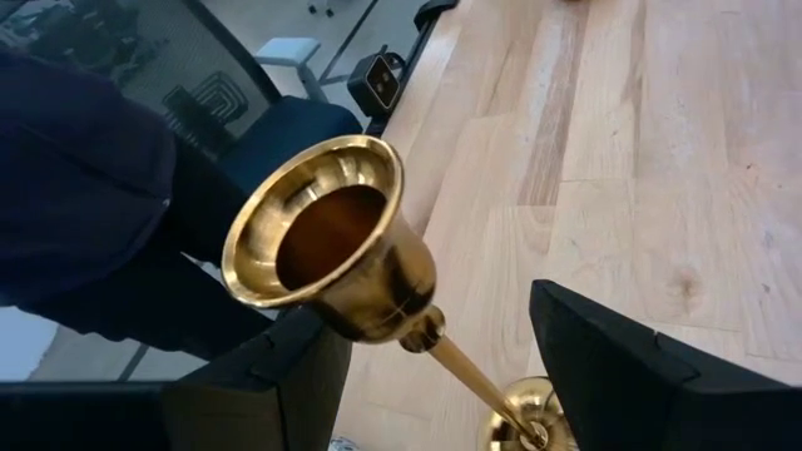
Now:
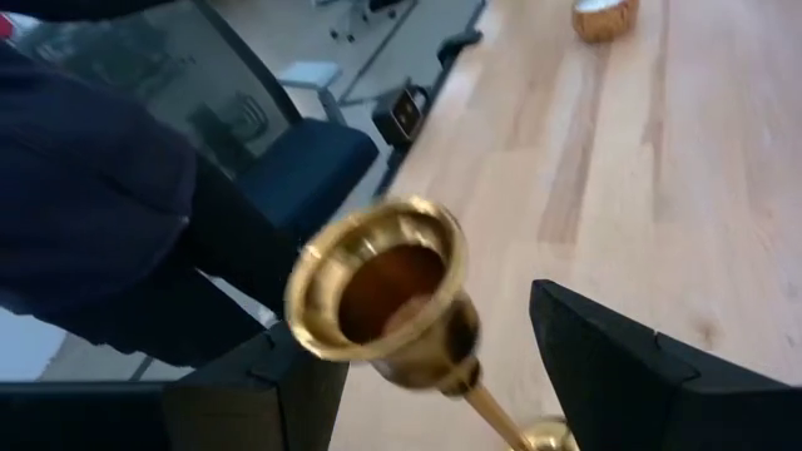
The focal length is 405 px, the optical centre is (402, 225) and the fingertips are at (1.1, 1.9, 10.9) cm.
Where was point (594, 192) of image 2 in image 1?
[574, 153]
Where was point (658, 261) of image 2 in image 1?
[639, 219]
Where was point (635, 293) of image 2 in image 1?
[617, 253]
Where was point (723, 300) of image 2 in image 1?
[704, 254]
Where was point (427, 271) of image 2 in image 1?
[368, 213]
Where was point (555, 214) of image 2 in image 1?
[536, 178]
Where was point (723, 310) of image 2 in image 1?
[703, 264]
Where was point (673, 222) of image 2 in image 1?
[654, 179]
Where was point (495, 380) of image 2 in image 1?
[475, 345]
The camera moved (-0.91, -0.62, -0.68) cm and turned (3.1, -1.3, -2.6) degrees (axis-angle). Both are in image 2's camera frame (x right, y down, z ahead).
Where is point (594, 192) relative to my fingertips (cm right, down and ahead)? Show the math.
Match in image 1: (574, 153)
Lens distortion: small
With the camera's turn undone = (574, 153) rotated by (-3.1, 1.3, 2.6) degrees = (586, 183)
Disparity in y = 183 − 192 = -9 px, too small to triangulate
Estimated depth ≈ 29.9 cm
Right of the camera = (x − centre x) × depth ÷ focal length = (594 − 402) × 29.9 ÷ 405 = 14.2 cm
Down from the camera = (y − centre y) × depth ÷ focal length = (192 − 225) × 29.9 ÷ 405 = -2.4 cm
From the fingertips = (right, down, depth) − fingertips = (14.2, -2.4, 29.9) − (1.1, 1.9, 10.9) = (13.1, -4.3, 19.0) cm
Between the fingers? no
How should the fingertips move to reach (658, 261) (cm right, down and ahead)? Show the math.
Match in image 1: (639, 219)
Lens distortion: small
With the camera's turn undone = (639, 219) rotated by (-3.1, 1.3, 2.6) degrees = (651, 252)
Disparity in y = 252 − 261 = -9 px, too small to triangulate
Estimated depth ≈ 24.5 cm
Right of the camera ≈ 15.7 cm
Down from the camera ≈ 2.2 cm
From the fingertips = (right, down, depth) − fingertips = (15.7, 2.2, 24.5) − (1.1, 1.9, 10.9) = (14.6, 0.3, 13.6) cm
Between the fingers? no
